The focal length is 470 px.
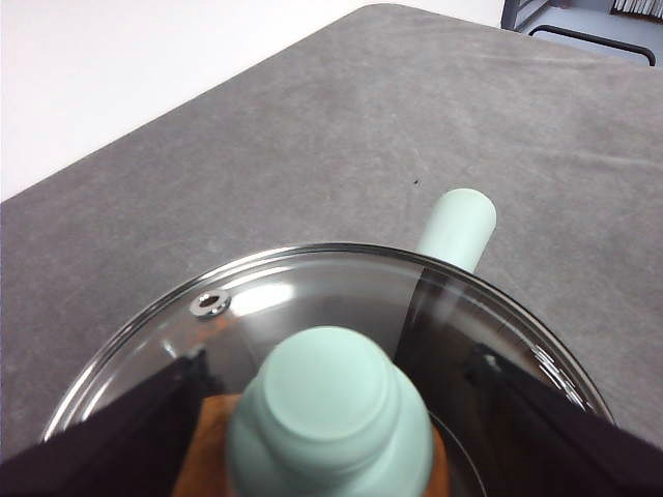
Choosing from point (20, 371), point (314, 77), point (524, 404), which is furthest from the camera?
point (314, 77)

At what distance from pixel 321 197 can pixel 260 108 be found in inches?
6.59

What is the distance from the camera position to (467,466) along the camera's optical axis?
0.162 metres

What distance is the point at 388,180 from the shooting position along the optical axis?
43.7cm

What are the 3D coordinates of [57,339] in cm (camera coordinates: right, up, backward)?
(-19.2, -6.2, -32.2)

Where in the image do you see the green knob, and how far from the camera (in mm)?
(326, 414), 97 mm

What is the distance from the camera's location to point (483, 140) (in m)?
0.480

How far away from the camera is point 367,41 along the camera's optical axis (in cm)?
63.9

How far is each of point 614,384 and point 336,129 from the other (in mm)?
339

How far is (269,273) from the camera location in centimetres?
18.6

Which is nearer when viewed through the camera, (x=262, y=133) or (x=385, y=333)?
(x=385, y=333)

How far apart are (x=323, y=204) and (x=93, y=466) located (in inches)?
13.74

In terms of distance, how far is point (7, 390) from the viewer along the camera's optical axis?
29.7 centimetres

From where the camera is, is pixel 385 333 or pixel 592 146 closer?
pixel 385 333

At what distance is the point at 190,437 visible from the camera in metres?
0.111

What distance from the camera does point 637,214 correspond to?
1.318ft

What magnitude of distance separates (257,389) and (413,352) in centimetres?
9.0

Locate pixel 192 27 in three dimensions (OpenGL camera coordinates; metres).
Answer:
(-0.157, 0.236, -0.504)

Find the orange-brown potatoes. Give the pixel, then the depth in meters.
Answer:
(202, 449), 0.104 meters
